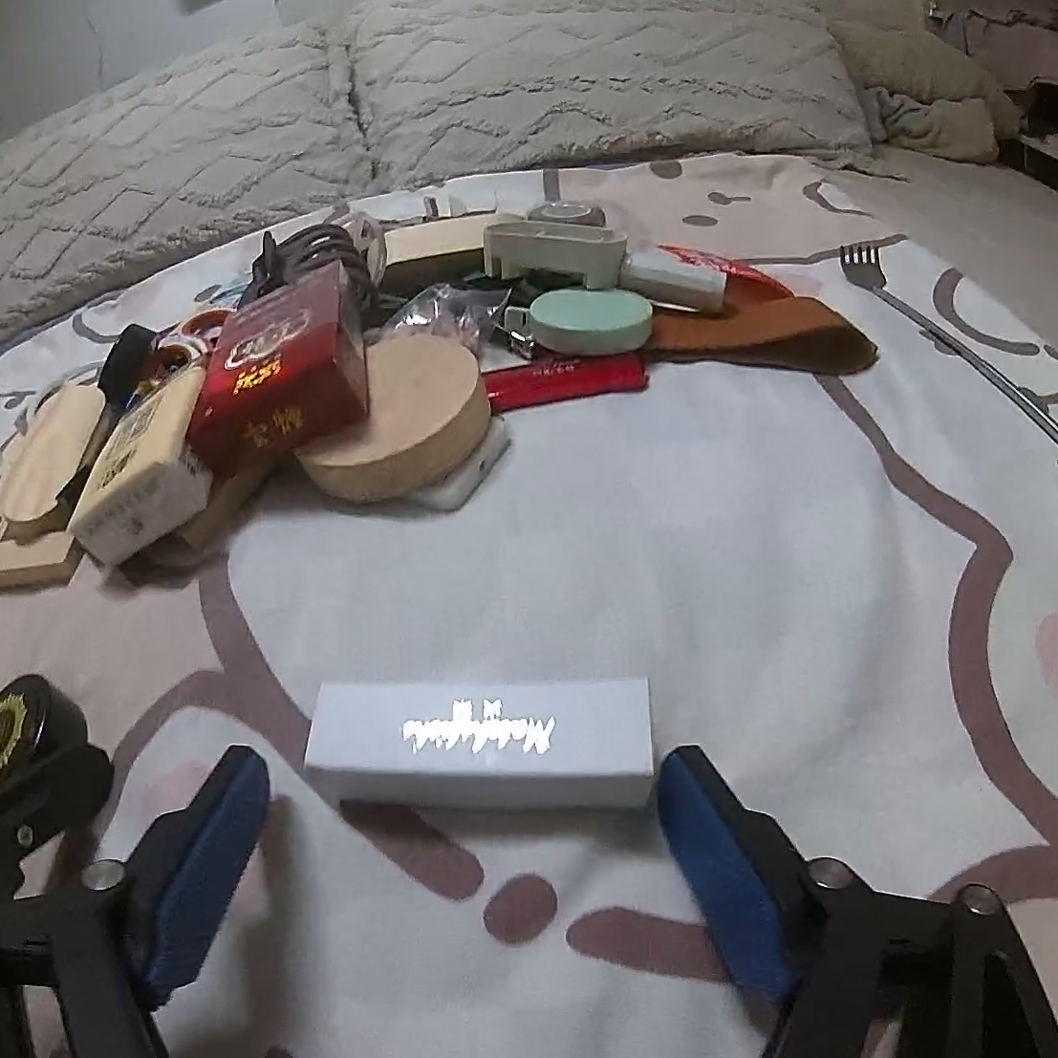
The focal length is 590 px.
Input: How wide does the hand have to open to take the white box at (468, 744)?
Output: Probably around 2.3 centimeters.
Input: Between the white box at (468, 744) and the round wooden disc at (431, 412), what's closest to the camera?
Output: Closer: the white box
